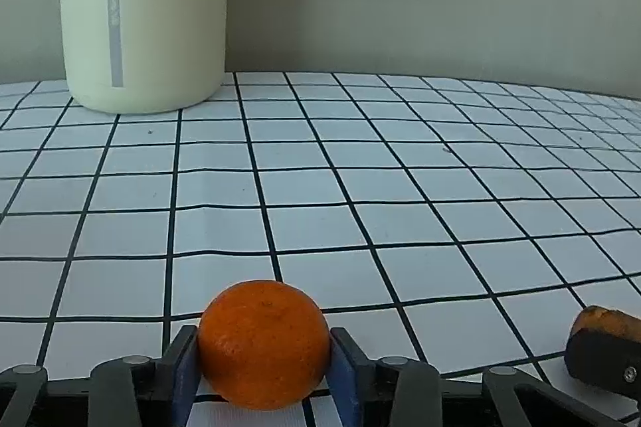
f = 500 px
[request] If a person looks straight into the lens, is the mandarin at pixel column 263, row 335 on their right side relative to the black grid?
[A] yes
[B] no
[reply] [A]
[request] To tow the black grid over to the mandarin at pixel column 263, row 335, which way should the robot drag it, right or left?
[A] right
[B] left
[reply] [B]
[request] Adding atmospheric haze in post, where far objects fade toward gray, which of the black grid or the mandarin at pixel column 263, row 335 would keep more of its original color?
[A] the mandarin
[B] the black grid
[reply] [A]
